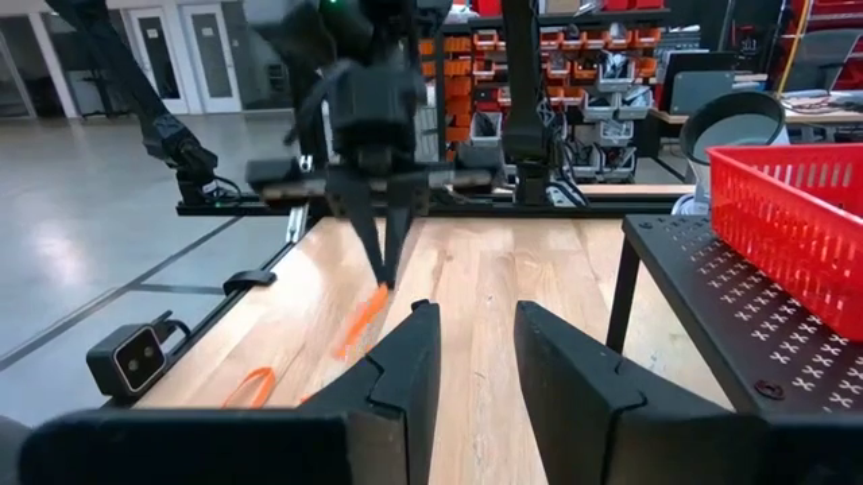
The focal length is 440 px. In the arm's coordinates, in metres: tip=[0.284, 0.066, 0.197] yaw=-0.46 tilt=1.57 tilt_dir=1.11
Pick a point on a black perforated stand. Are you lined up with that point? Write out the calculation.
Black perforated stand: pixel (786, 368)
Spot straight below the gripper: below the image
Gap right in the image ~ 0.132 m
Gap up in the image ~ 0.054 m
Image right, in the arm's axes = (cos(yaw), sin(yaw)) = (cos(-0.46), sin(-0.46)) = (0.896, -0.444)
Image up, in the arm's axes = (-sin(yaw), cos(yaw)) = (0.444, 0.896)
Move = gap right * image right + gap up * image up = 0.132 * (0.896, -0.444) + 0.054 * (0.444, 0.896) = (0.142, -0.010) m
New position = tip + move = (0.284, 0.066) + (0.142, -0.010) = (0.426, 0.056) m
Length of the move = sqrt(0.142**2 + (-0.010)**2) = 0.142 m
Lined up (within 0.02 m)? 0.142 >= 0.02, so no
